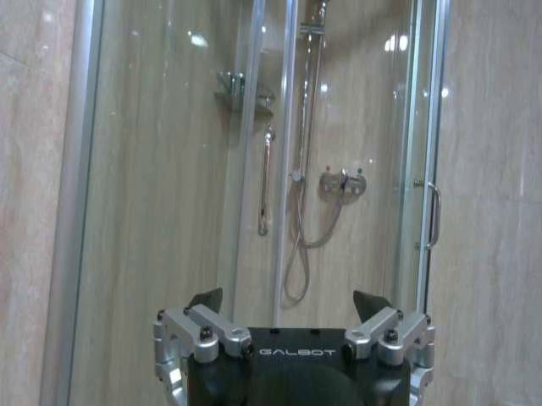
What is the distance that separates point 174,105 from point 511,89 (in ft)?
4.214

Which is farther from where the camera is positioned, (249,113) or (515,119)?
(515,119)

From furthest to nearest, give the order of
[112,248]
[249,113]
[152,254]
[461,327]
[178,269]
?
[461,327] > [178,269] > [152,254] > [112,248] > [249,113]

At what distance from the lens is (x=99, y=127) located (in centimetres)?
61.4

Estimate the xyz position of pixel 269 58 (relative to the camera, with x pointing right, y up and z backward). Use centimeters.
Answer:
(-0.2, 21.6, -53.6)

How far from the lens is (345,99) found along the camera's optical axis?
1.244m

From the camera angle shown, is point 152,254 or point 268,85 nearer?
point 268,85

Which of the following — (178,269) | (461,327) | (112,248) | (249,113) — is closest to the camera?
(249,113)

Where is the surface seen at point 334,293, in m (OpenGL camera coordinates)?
(0.281, -0.287, -1.224)

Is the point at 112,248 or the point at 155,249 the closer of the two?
the point at 112,248

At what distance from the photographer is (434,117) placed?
30.98 inches

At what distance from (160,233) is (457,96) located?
3.976 ft

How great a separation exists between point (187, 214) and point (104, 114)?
460 millimetres

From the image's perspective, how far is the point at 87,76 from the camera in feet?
1.928

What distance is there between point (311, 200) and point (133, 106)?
0.795 m

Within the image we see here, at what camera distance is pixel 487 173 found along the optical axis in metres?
1.107

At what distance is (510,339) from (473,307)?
14.9 centimetres

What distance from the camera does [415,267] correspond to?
761 millimetres

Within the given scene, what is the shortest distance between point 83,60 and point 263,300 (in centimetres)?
53.5

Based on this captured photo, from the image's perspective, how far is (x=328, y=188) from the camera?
1.237 metres

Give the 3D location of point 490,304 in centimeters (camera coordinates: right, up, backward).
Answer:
(88.2, -29.4, -109.1)

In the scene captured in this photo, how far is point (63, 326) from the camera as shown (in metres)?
0.584

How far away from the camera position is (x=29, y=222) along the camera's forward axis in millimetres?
527
